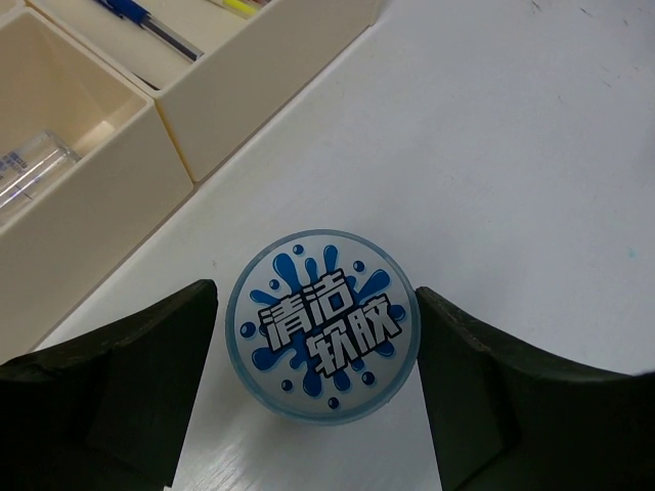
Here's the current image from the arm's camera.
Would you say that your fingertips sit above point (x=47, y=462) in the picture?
yes
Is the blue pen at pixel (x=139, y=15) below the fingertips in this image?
no
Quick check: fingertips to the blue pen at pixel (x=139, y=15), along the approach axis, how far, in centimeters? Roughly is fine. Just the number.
18
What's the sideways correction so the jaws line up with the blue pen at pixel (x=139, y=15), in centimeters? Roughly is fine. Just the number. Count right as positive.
-11
